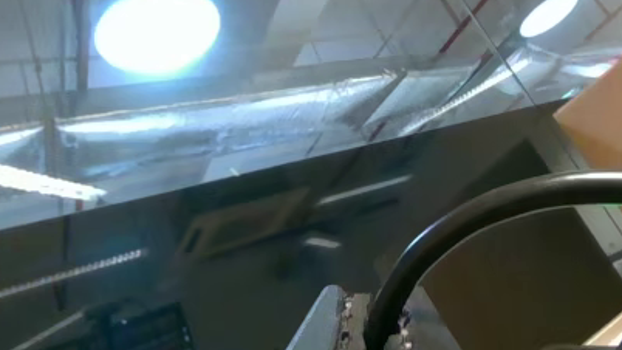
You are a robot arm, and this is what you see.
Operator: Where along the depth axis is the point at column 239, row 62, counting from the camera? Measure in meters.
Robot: It's 1.442 meters away.
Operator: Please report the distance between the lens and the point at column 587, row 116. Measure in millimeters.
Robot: I'd estimate 937 millimeters.
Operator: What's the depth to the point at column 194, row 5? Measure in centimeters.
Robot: It's 136.6 centimeters away.
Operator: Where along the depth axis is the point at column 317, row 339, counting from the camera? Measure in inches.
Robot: That's 3.0 inches.
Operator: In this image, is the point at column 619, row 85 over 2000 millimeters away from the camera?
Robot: no
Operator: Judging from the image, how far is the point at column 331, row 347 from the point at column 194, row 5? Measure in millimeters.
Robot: It's about 1412 millimeters.
